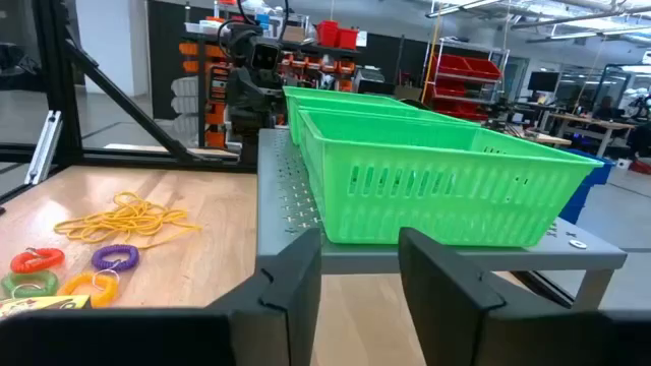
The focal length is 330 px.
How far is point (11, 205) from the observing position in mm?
480

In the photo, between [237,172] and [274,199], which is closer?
[274,199]

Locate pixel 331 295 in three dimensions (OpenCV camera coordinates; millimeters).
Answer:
(5, 128, 374)

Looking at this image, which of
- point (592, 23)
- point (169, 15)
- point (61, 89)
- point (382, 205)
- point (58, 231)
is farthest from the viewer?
point (592, 23)

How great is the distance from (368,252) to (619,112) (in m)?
5.770

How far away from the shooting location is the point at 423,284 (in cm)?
8.3

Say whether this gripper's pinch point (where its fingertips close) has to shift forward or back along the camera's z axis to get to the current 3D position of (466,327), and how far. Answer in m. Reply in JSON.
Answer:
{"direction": "back", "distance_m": 0.046}

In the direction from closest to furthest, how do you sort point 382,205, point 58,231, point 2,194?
point 382,205, point 58,231, point 2,194

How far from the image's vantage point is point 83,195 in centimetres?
54.0

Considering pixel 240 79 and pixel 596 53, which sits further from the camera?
pixel 596 53

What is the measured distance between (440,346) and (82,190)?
2.145ft

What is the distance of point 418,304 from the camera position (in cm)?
8.7

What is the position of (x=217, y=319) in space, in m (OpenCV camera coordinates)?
(-0.012, 0.014, 0.035)

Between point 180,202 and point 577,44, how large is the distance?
18.418 feet

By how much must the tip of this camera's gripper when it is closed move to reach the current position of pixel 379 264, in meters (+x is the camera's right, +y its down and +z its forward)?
(0.018, 0.025, 0.066)

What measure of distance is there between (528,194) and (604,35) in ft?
18.943

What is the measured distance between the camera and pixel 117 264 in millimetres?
372

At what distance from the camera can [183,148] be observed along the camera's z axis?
2.317 ft

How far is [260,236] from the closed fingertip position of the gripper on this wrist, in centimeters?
8.1

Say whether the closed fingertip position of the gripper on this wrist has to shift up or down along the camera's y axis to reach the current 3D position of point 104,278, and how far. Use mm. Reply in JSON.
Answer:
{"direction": "down", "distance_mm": 82}

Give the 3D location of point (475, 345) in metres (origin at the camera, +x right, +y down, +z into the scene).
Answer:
(0.028, 0.030, 0.061)

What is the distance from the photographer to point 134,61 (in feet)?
13.348

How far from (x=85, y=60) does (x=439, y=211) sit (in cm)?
71.9

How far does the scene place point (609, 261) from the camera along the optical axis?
0.224m

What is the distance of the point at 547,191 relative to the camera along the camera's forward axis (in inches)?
7.37

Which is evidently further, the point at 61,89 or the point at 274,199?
the point at 61,89

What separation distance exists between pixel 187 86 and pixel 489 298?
3051mm
